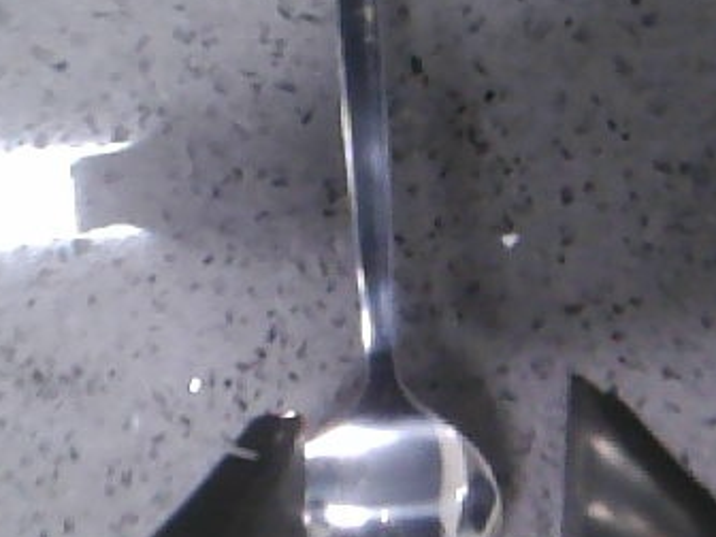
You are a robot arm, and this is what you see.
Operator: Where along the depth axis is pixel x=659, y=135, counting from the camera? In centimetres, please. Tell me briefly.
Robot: The range from the camera to pixel x=659, y=135 is 16.1 cm.
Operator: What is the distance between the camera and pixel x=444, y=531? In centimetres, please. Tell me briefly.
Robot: Pixel x=444, y=531 sits 18.1 cm from the camera.
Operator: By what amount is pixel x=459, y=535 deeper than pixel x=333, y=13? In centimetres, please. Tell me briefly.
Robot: Taking pixel x=333, y=13 as the reference, pixel x=459, y=535 is farther away by 2.6 cm.
